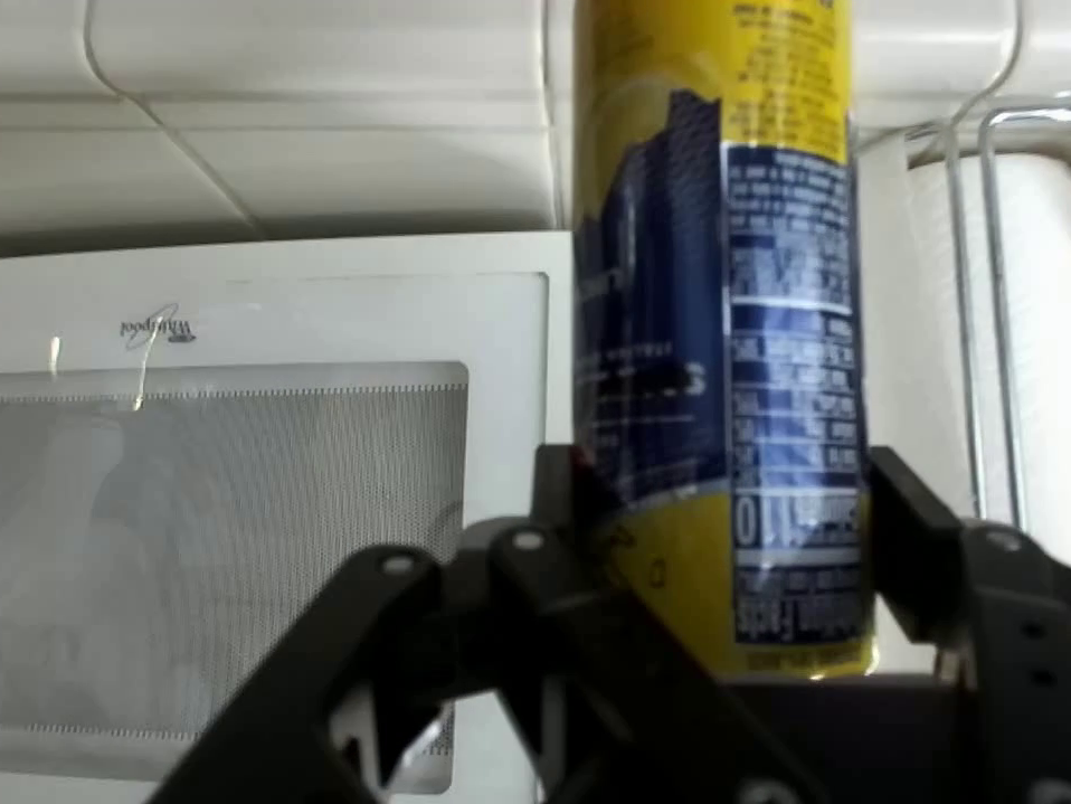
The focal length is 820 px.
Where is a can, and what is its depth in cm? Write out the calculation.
Pixel: (713, 181)
Opposite edges: (576, 343), (859, 333)
Apparent size = sqrt((859 - 576)^2 + (343 - 333)^2) = 283 px
True size ≈ 5.0 cm
Depth = focal length * true size / apparent size = 820 * 5.0 / 283 = 14.5 cm
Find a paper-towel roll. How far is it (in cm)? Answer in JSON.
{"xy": [907, 276], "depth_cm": 30.4}
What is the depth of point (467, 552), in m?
0.129
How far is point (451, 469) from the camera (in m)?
0.360
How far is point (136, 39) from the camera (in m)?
0.276
